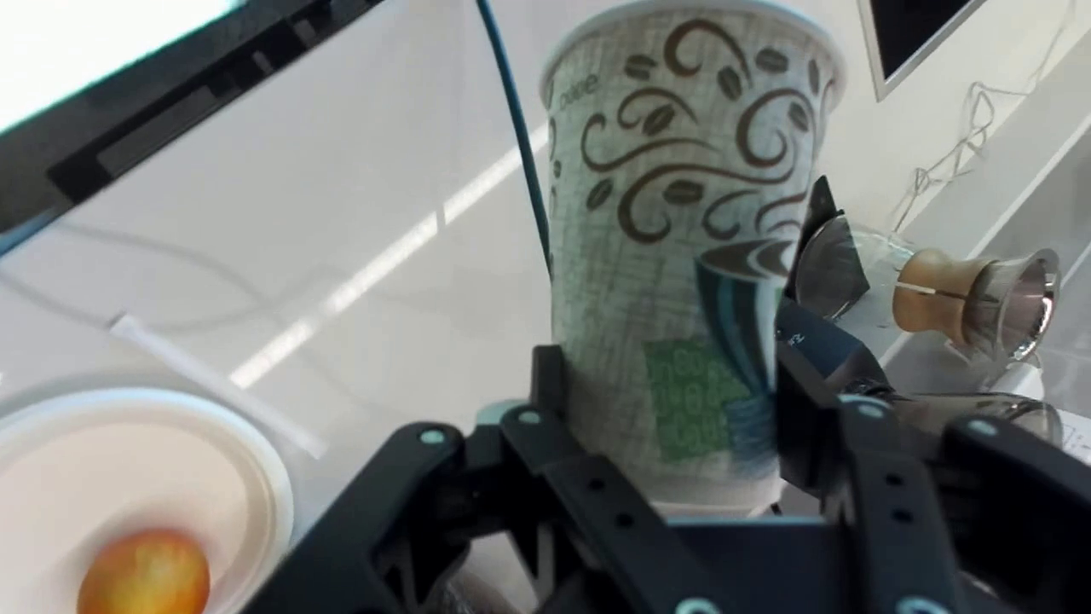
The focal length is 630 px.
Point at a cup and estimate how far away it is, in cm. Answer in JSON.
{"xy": [691, 86], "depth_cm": 13.3}
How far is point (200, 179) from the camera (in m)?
0.420
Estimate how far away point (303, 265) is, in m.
0.468
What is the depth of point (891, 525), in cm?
8.6
